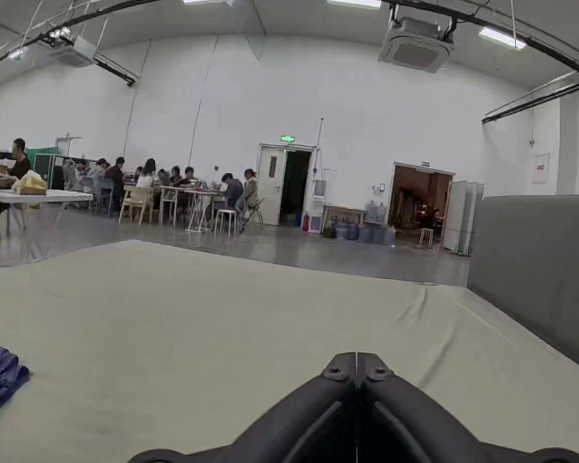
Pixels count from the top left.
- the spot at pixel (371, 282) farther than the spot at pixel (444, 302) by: 26 cm
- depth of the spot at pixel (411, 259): 515 cm
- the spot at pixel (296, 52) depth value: 690 cm
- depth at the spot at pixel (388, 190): 701 cm
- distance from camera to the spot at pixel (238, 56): 713 cm
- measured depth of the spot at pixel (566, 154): 486 cm
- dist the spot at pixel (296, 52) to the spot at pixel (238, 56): 165 cm
